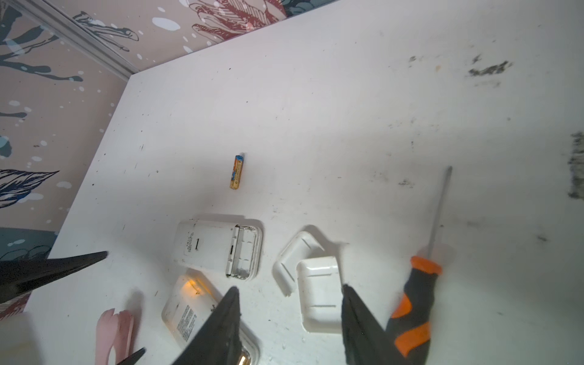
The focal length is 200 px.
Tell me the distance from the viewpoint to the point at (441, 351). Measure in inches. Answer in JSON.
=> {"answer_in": 5.4}
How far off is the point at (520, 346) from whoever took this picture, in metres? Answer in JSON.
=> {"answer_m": 0.123}
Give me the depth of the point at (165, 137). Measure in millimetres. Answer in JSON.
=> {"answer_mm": 393}
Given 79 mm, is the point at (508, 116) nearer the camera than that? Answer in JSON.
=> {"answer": false}
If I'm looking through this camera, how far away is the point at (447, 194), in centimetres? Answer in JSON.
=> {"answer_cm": 16.2}
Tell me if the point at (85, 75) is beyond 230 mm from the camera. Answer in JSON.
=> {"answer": true}
